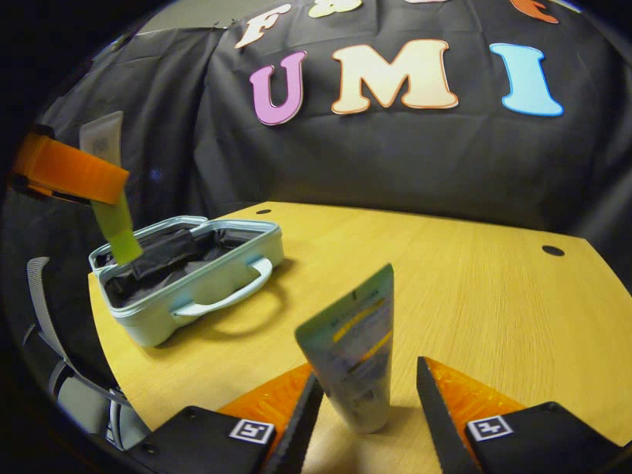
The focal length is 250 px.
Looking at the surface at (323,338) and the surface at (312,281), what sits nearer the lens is the surface at (323,338).
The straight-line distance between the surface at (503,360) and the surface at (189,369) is 36 cm.
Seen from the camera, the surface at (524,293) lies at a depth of 26 cm.
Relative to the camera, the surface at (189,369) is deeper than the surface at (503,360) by 6 cm.
